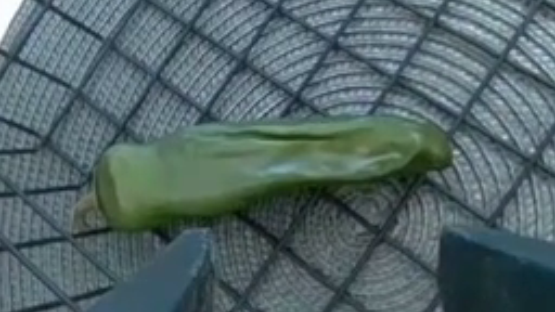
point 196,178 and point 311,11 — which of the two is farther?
point 311,11

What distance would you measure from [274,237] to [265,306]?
0.026 meters

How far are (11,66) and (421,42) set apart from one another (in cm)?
18.5

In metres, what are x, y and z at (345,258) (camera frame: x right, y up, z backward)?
(0.025, -0.038, -0.262)

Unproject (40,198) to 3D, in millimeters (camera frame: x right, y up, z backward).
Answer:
(-104, -18, -304)

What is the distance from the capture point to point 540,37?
0.256 metres

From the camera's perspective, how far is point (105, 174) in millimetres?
254

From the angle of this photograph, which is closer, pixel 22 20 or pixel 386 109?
pixel 386 109

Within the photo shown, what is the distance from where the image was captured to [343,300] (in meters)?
0.260

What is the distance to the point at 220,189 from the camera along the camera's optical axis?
24.8 cm

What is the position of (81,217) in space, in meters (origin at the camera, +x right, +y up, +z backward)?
(-0.083, -0.026, -0.295)

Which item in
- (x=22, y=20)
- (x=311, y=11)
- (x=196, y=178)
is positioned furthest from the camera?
(x=22, y=20)

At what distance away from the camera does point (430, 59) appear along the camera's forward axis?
0.871ft

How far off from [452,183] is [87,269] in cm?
15.1

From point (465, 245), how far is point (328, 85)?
0.185 m

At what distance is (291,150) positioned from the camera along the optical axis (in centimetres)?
24.6

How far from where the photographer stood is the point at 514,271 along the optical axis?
3.23 inches

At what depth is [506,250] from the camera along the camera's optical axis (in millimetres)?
88

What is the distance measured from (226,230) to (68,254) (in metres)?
0.072

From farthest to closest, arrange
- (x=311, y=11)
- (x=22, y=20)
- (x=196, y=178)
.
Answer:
(x=22, y=20), (x=311, y=11), (x=196, y=178)

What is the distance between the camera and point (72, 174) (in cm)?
30.2

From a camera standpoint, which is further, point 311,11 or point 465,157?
point 311,11
